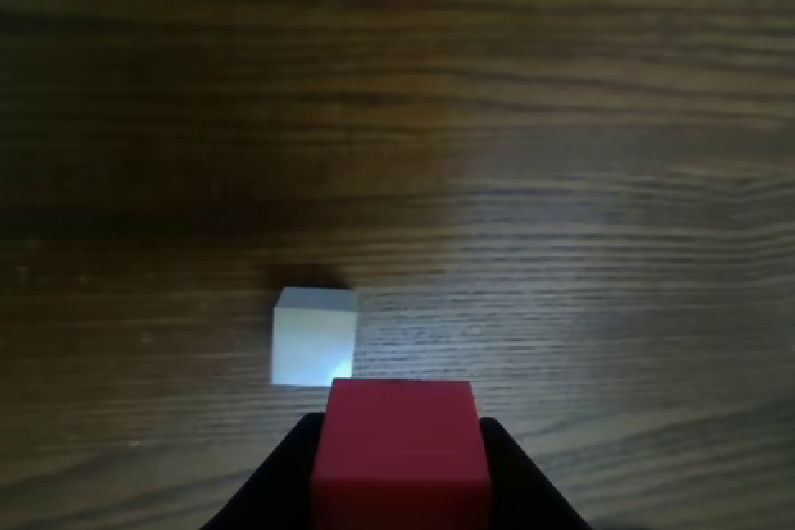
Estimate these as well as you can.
width of the white cube located at (313, 337) ... 27 millimetres
point-to-point distance the white cube located at (313, 337)–the red cube located at (397, 424) ... 93 millimetres
farther of the red cube located at (397, 424) and the white cube located at (313, 337) ... the white cube
